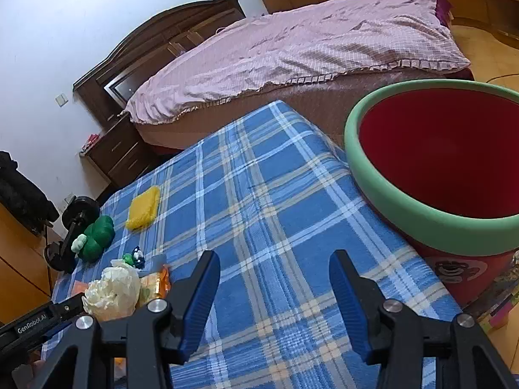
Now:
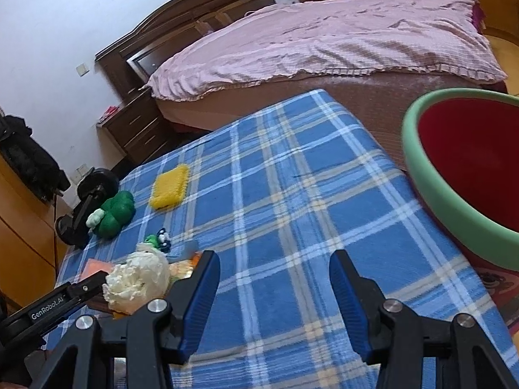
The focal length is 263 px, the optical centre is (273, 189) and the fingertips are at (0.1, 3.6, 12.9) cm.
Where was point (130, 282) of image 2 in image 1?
[105, 294]
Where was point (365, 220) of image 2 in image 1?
[312, 222]
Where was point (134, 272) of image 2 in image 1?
[107, 284]
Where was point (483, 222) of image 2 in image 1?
[428, 213]
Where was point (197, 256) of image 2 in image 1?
[165, 268]
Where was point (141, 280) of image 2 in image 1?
[114, 291]
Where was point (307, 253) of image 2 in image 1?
[259, 257]
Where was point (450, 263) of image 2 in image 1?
[394, 254]
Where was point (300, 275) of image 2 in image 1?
[252, 278]
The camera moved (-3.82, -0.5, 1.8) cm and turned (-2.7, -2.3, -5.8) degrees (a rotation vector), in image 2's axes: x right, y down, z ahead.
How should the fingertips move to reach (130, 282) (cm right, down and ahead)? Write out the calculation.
Match in image 1: (105, 294)
Lens distortion: too large to triangulate
Estimated depth ≈ 18.5 cm
Right of the camera ≈ -11.9 cm
Down from the camera ≈ 7.7 cm
From the fingertips = (right, down, depth) - fingertips = (-11.9, 7.7, 18.5) - (0.1, 3.6, 12.9) = (-12.0, 4.1, 5.6) cm
Would the fingertips close on that exact spot? no
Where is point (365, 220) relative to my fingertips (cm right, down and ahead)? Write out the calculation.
Match in image 1: (312, 222)
Lens distortion: too large to triangulate
Estimated depth ≈ 21.7 cm
Right of the camera ≈ 8.0 cm
Down from the camera ≈ 2.7 cm
From the fingertips = (right, down, depth) - fingertips = (8.0, 2.7, 21.7) - (0.1, 3.6, 12.9) = (7.9, -0.9, 8.8) cm
Would the fingertips close on that exact spot? no
